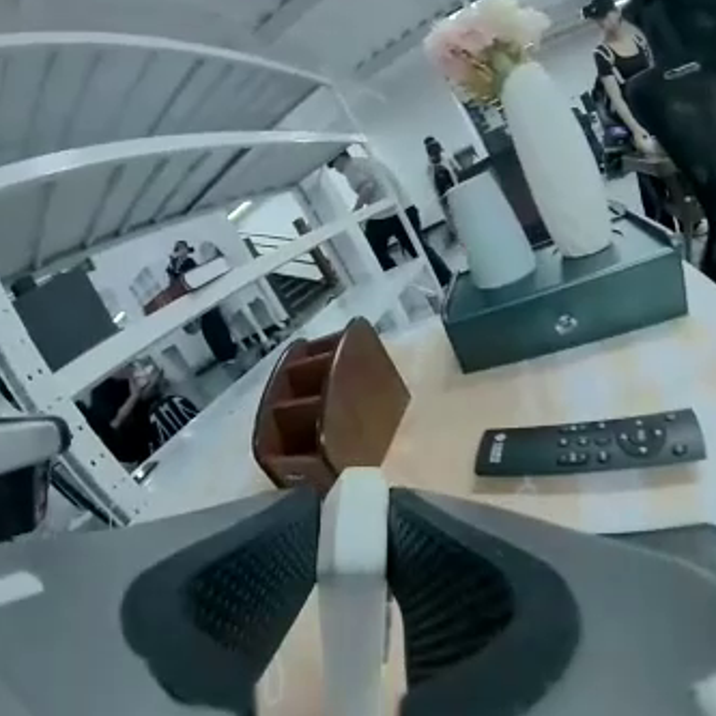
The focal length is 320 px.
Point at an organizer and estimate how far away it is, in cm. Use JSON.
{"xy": [321, 405], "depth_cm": 27.0}
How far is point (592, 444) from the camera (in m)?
0.18
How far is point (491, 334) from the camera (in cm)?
32.9
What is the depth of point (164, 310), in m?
0.64
